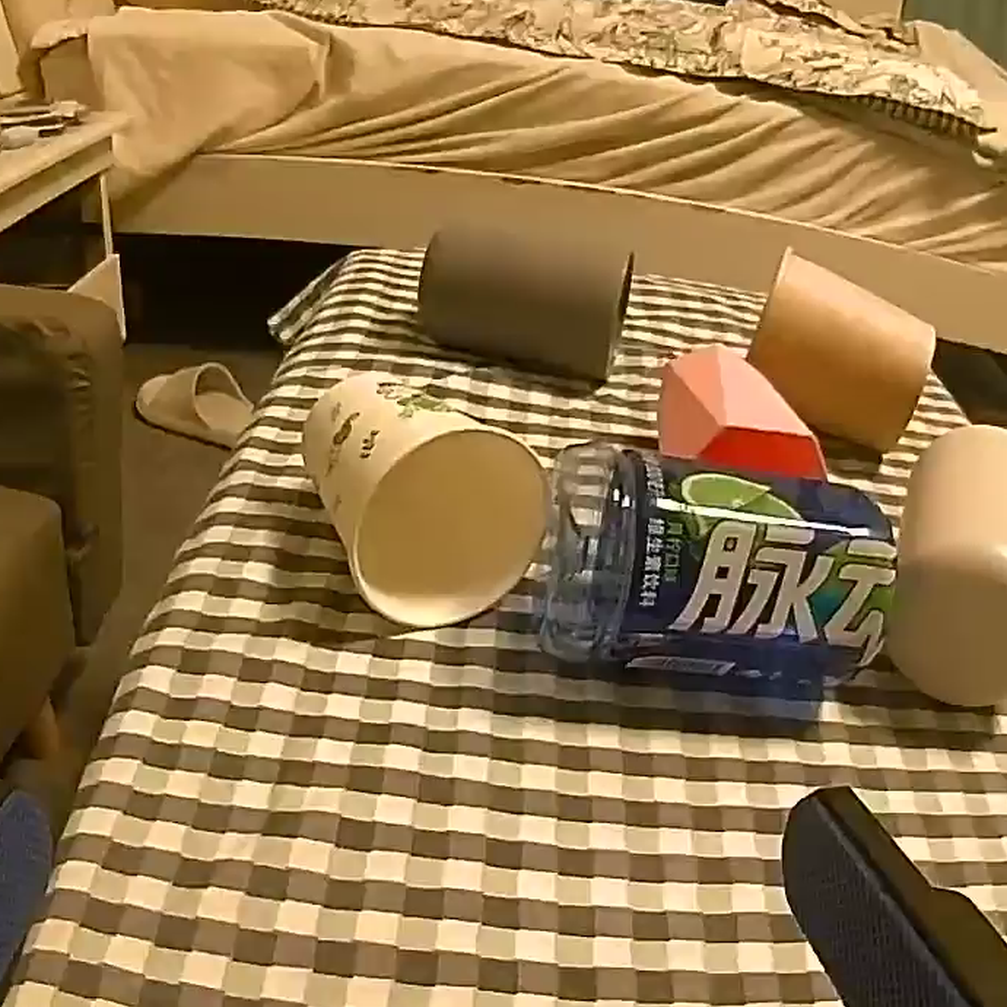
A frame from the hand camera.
Exchanging the blue labelled plastic cup at pixel <714, 571> with the grey cup at pixel <521, 295>, does the blue labelled plastic cup at pixel <714, 571> travel toward the image's left or right side? Left
Because of the cream cup at pixel <978, 565>, which side of the frame is the safe lane, right or left? Left
If the two objects switched spots, which would shift right in the camera's view, the blue labelled plastic cup at pixel <714, 571> or the cream cup at pixel <978, 565>? The blue labelled plastic cup
Which side of centre would the tan cup at pixel <841, 349> appear on in a copy of this photo wrongly mirrored left-to-right once, left or right? Left
Which way should the tan cup at pixel <841, 349> slide to reach the nearer side edge of the photo, left or right? Right
